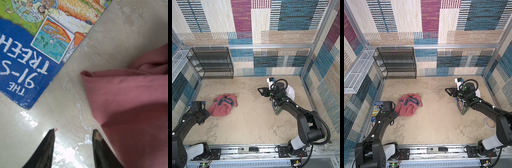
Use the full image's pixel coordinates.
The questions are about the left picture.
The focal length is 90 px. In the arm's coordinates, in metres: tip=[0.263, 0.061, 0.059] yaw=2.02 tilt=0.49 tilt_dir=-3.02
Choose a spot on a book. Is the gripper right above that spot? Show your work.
Book: at (2, 51)
Spot straight below the gripper: (66, 117)
Error right in the picture ≈ -0.073 m
Error up in the picture ≈ 0.082 m
Picture right, in the arm's axes = (cos(yaw), sin(yaw)) = (cos(2.02), sin(2.02)) = (-0.434, 0.901)
Picture up, in the arm's axes = (-sin(yaw), cos(yaw)) = (-0.901, -0.434)
Move = error right × picture right + error up × picture up = -0.073 × (-0.434, 0.901) + 0.082 × (-0.901, -0.434) = (-0.042, -0.101) m
New position = tip + move = (0.263, 0.061) + (-0.042, -0.101) = (0.221, -0.040) m
Distance to move = √((-0.042)² + (-0.101)²) = 0.109 m
Lined up (within 0.02 m)? 0.109 ≥ 0.02, so no
